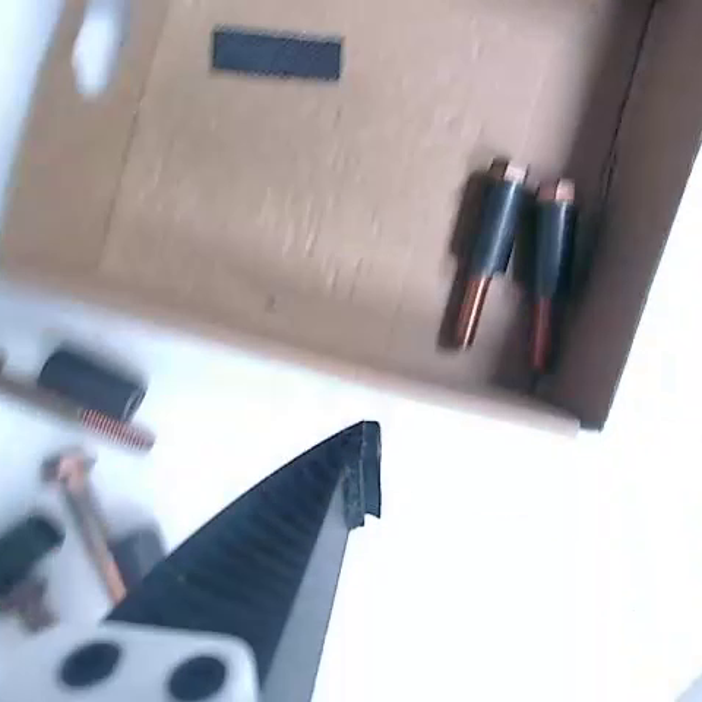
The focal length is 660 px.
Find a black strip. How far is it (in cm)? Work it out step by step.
Pixel: (277, 54)
Edge pixels: (212, 48), (342, 61)
Size in pixels = sqrt((342 - 212)^2 + (61 - 48)^2) = 131 px
Actual size: about 4.9 cm
Depth = focal length * actual size / size in pixels = 660 * 4.9 / 131 = 24.7 cm
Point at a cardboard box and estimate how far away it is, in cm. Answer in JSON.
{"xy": [631, 220], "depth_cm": 23.5}
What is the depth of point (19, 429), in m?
0.258
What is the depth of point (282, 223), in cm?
25.7
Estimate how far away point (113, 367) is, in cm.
25.0
